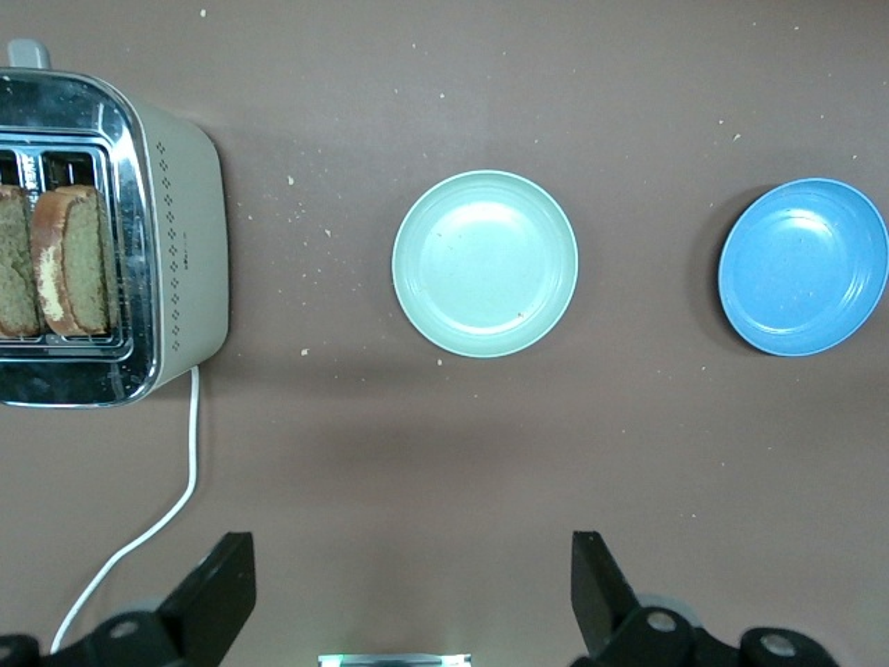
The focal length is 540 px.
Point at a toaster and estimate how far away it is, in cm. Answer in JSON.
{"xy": [72, 131], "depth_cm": 37.7}
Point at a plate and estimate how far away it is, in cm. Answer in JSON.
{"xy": [486, 246], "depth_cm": 58.7}
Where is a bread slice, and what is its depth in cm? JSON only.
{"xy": [20, 316], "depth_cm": 38.6}
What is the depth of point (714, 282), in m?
0.615
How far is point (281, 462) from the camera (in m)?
0.625
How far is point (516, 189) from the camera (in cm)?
56.7
